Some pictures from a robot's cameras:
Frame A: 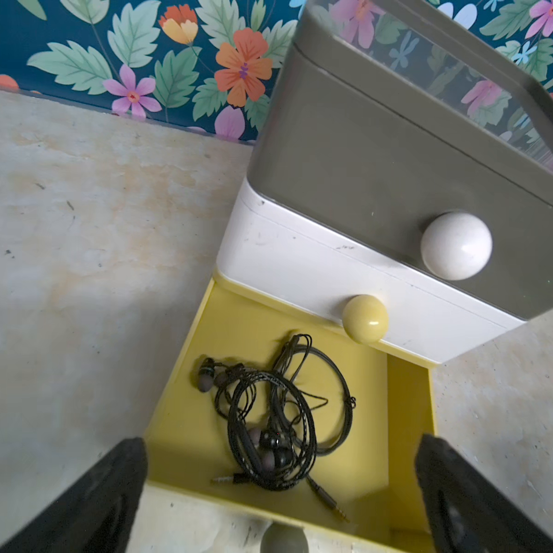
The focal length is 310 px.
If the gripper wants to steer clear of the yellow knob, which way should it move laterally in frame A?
Left

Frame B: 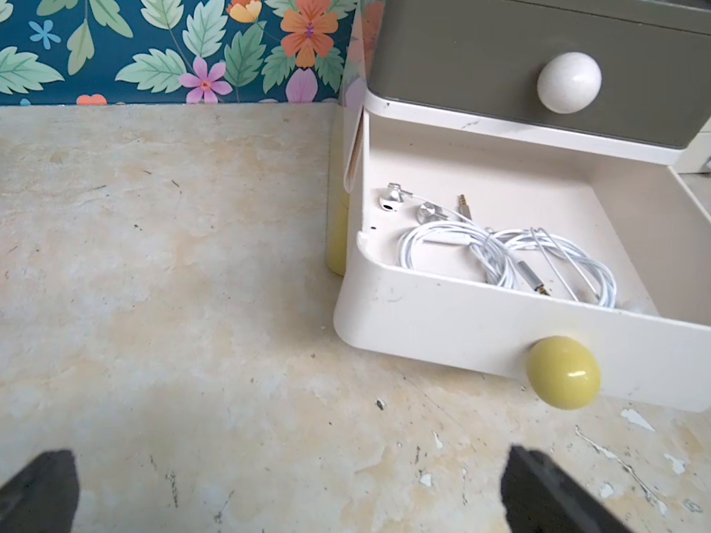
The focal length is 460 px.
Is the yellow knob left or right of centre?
Right

